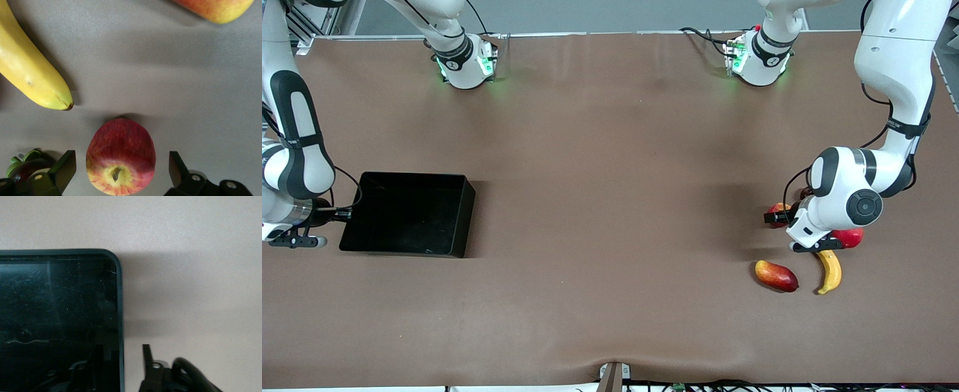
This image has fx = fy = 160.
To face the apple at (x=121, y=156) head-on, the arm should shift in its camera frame up.
